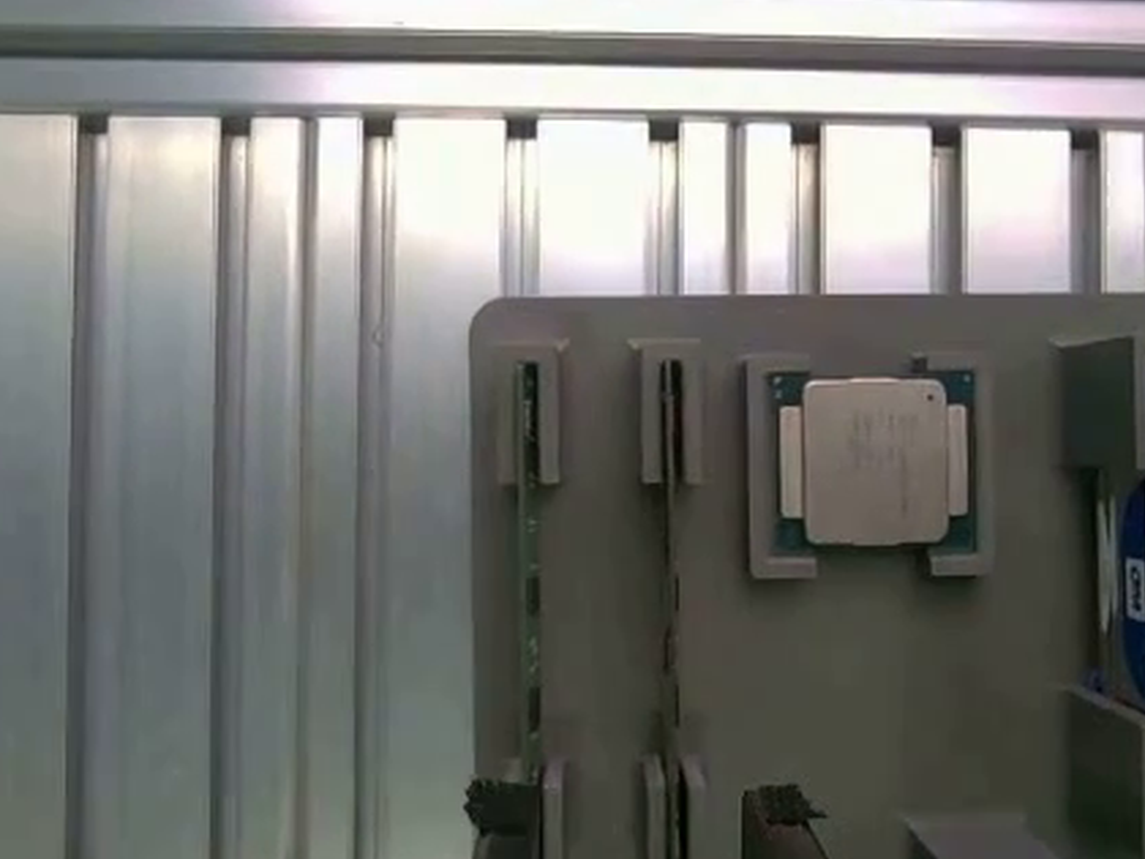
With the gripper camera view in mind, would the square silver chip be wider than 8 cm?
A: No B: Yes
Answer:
A
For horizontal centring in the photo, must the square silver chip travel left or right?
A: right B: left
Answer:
B
